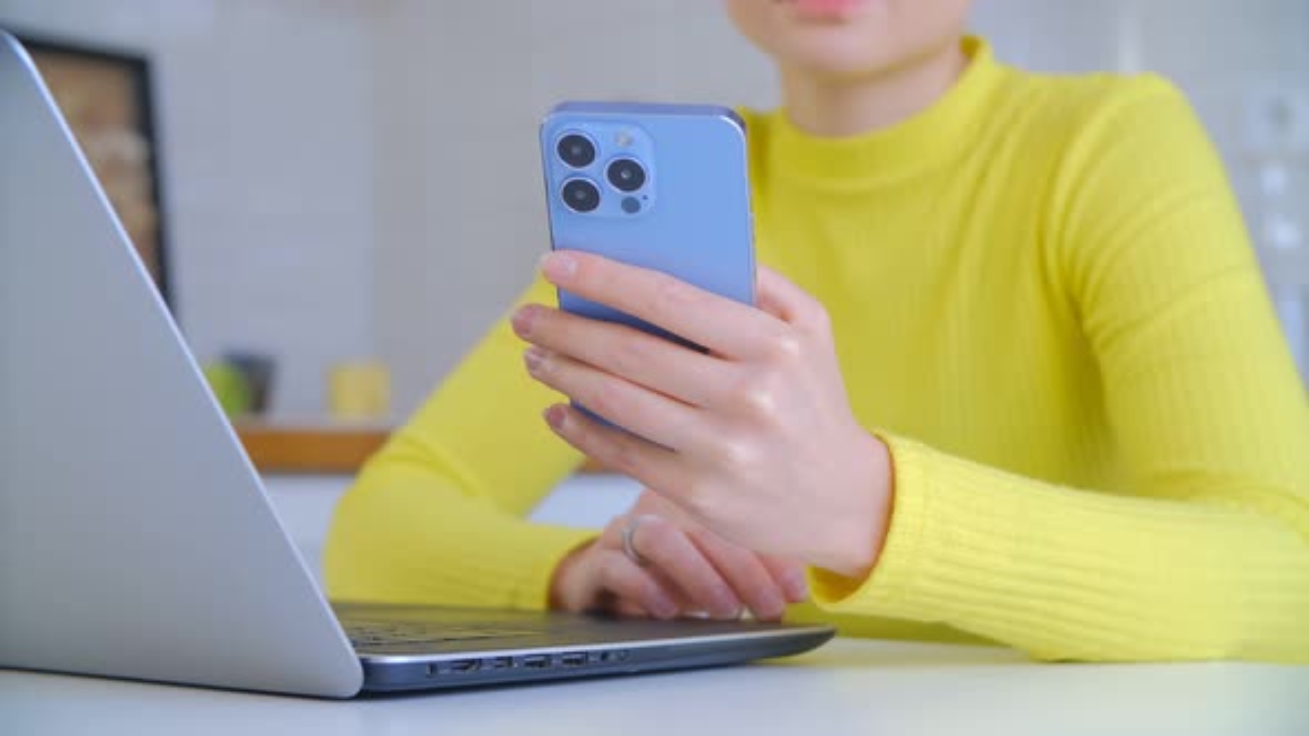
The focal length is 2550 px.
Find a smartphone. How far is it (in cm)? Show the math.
Location: (651, 193)
Edges: (542, 123), (753, 264)
Size in the image = √((753 - 542)² + (264 - 123)²) = 254 px
Actual size ≈ 9.4 cm
Distance = focal length × actual size / size in the image = 2550 × 9.4 / 254 = 94.4 cm
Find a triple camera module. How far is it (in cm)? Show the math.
Location: (591, 189)
Edges: (555, 151), (640, 200)
Size in the image = √((640 - 555)² + (200 - 151)²) = 98 px
Actual size ≈ 3.6 cm
Distance = focal length × actual size / size in the image = 2550 × 3.6 / 98 = 93.7 cm
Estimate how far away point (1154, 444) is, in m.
1.295
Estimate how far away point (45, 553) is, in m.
0.962
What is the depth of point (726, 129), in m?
0.929
